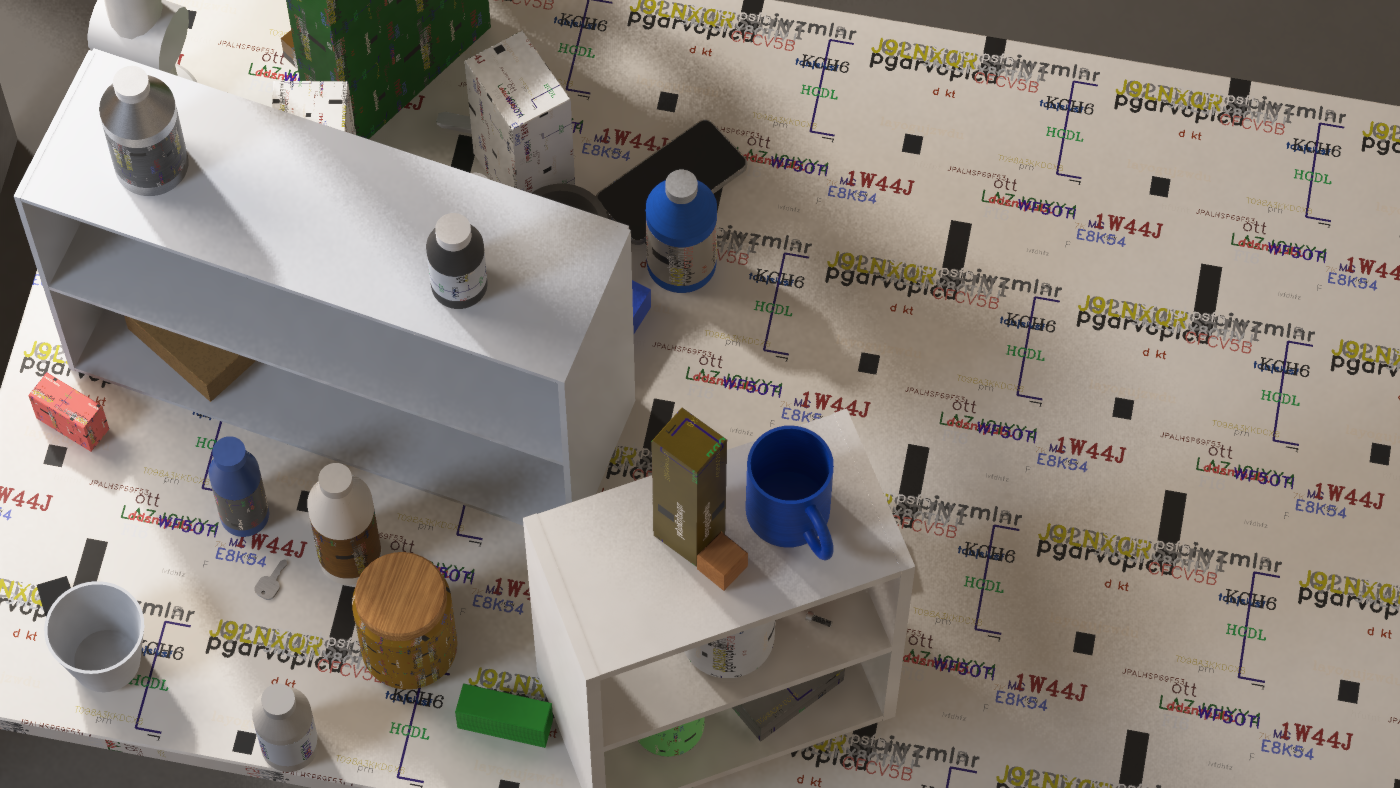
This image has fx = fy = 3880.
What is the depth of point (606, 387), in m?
3.532
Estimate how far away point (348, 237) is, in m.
3.392
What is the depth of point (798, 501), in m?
3.181
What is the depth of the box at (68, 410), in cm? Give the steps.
Actual size ≈ 7.9 cm
Endpoints: (33, 389), (104, 433)
Size in the image = √((104 − 33)² + (433 − 389)²) = 84 px
Distance from the camera = focal length × actual size / size in the image = 3880 × 7.9 / 84 = 364.9 cm
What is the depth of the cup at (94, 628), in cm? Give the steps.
Actual size ≈ 9.8 cm
Endpoints: (61, 595), (137, 671)
Size in the image = √((137 − 61)² + (671 − 595)²) = 107 px
Distance from the camera = focal length × actual size / size in the image = 3880 × 9.8 / 107 = 355.4 cm
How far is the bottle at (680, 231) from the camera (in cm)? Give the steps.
Actual size ≈ 6.6 cm
Endpoints: (646, 231), (716, 231)
Size in the image = 716 − 646 = 70 px
Distance from the camera = focal length × actual size / size in the image = 3880 × 6.6 / 70 = 365.8 cm
